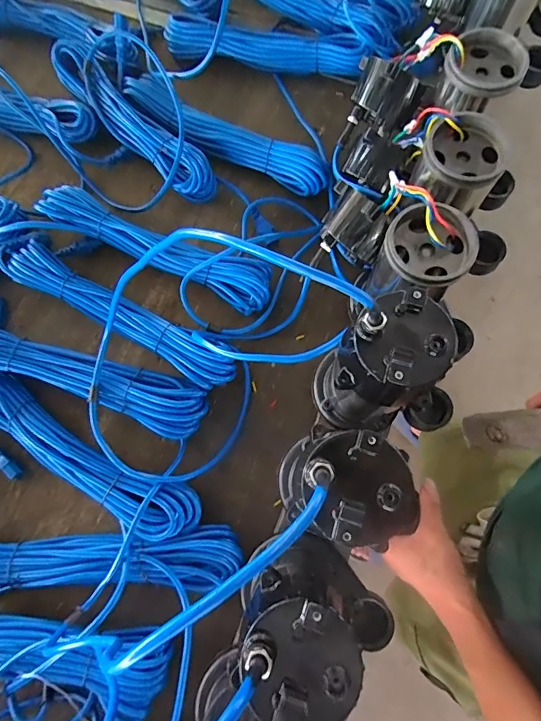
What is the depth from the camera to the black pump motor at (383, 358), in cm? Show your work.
Edges: (324, 357), (462, 357)
Physical size parallel to the image plane ≈ 14.1 cm
Size in the image = 462 - 324 = 138 px
Focal length ≈ 430 px
Depth = focal length · physical size / size in the image = 430 · 14.1 / 138 = 43.9 cm
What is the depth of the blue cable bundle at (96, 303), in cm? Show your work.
Edges: (4, 246), (227, 383)
Physical size parallel to the image plane ≈ 36.1 cm
Size in the image = √((227 - 4)² + (383 - 246)²) = 262 px
Depth = focal length · physical size / size in the image = 430 · 36.1 / 262 = 59.2 cm
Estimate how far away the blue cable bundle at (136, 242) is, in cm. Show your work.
Edges: (45, 191), (269, 301)
Physical size parallel to the image plane ≈ 35.8 cm
Size in the image = √((269 - 45)² + (301 - 191)²) = 250 px
Depth = focal length · physical size / size in the image = 430 · 35.8 / 250 = 61.6 cm
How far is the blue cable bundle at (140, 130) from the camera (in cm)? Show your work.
Edges: (52, 45), (214, 196)
Physical size parallel to the image plane ≈ 34.7 cm
Size in the image = √((214 - 52)² + (196 - 45)²) = 221 px
Depth = focal length · physical size / size in the image = 430 · 34.7 / 221 = 67.5 cm
